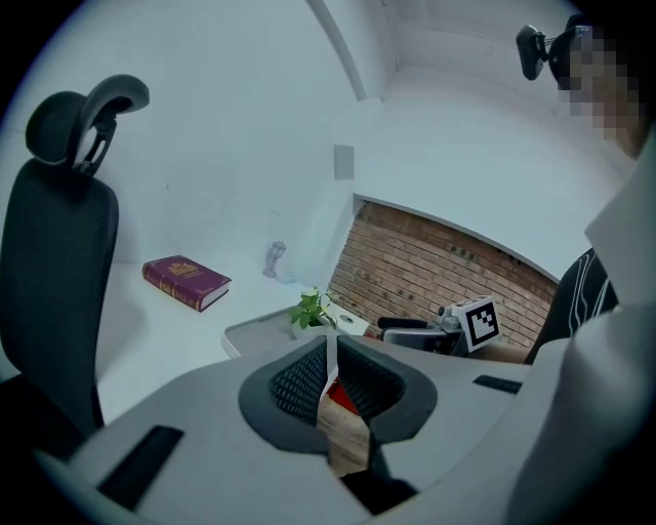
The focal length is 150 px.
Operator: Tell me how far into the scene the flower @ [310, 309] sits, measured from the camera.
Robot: About 33.5 cm.
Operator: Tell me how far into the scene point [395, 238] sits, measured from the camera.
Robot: About 100.3 cm.
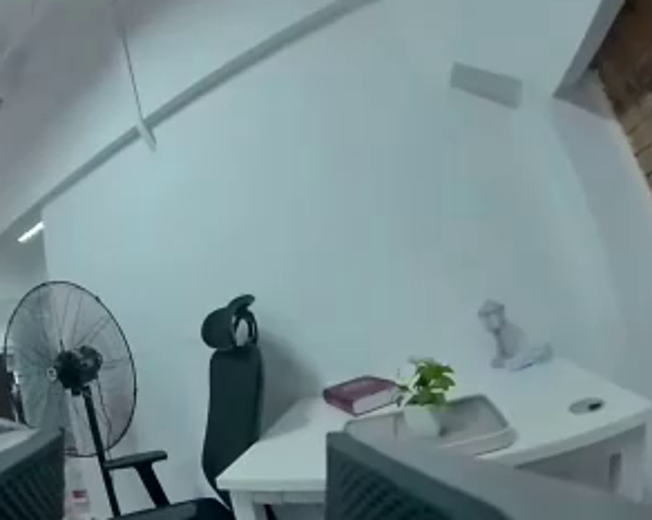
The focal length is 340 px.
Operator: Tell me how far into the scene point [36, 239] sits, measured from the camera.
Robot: About 190.8 cm.
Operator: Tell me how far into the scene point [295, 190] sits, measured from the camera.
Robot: About 122.7 cm.
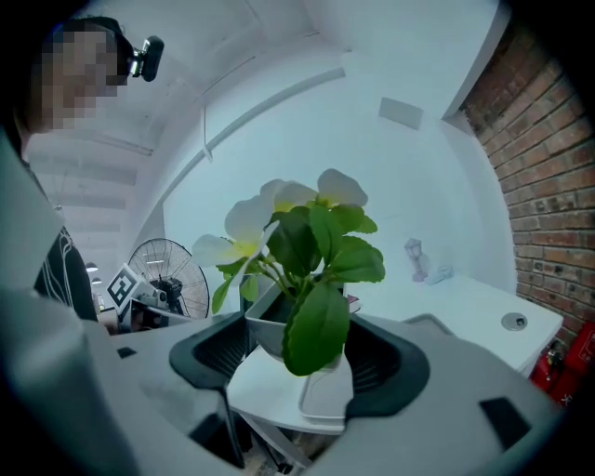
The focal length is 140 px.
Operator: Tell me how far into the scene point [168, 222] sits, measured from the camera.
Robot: About 122.9 cm.
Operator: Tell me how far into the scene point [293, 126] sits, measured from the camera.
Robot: About 73.3 cm.
